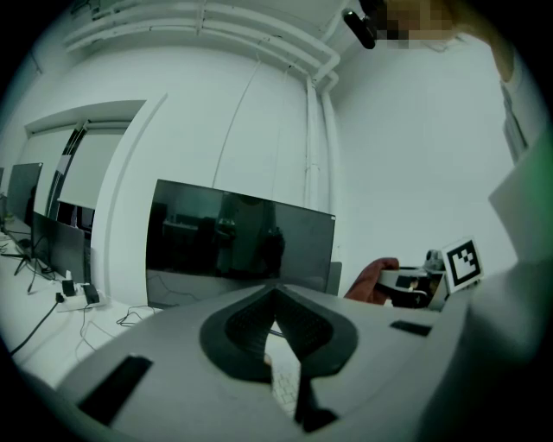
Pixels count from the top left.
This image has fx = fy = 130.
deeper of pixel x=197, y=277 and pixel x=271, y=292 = pixel x=197, y=277
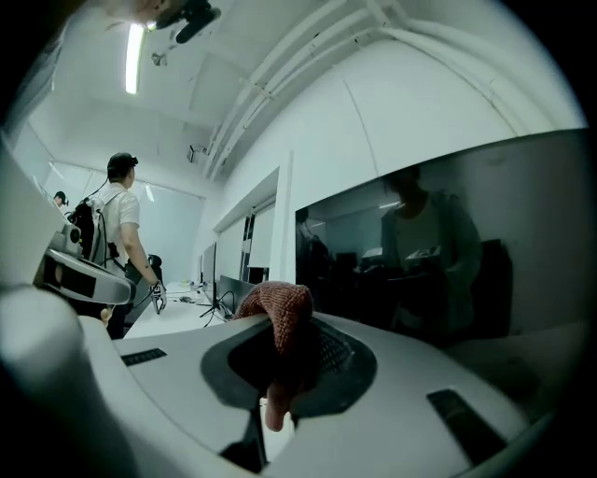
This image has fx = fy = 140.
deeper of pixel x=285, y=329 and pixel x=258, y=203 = pixel x=258, y=203
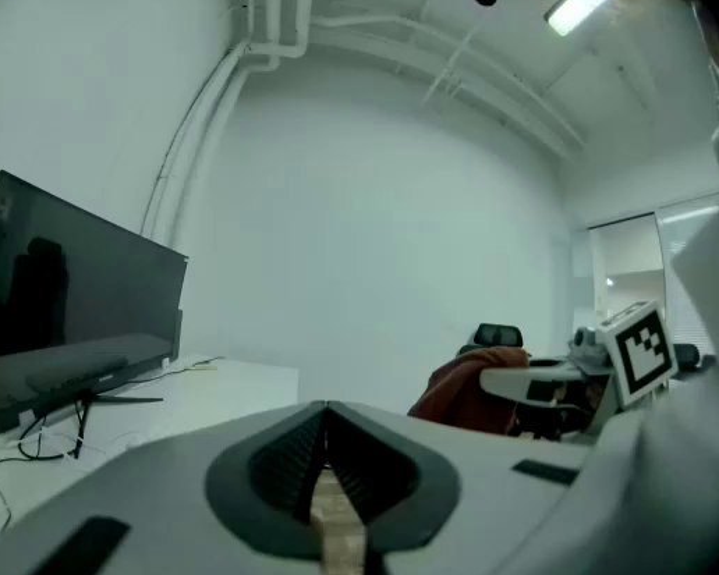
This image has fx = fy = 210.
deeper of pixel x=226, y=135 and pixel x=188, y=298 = pixel x=226, y=135
